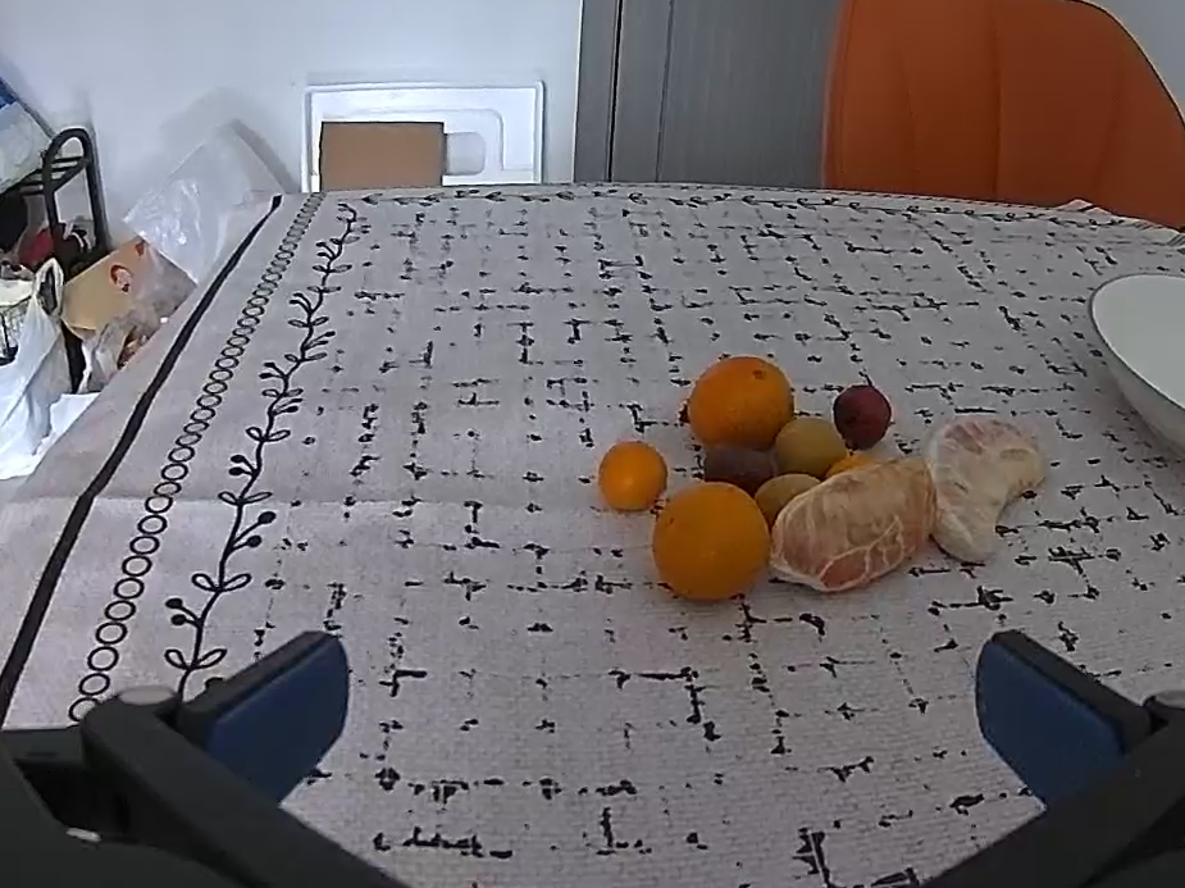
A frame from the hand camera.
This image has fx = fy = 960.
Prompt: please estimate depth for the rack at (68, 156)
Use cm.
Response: 159.3 cm.

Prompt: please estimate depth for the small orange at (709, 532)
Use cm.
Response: 29.9 cm.

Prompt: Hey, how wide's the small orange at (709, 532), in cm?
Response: 3.7 cm.

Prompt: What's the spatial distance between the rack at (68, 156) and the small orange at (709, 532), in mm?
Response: 1862 mm.

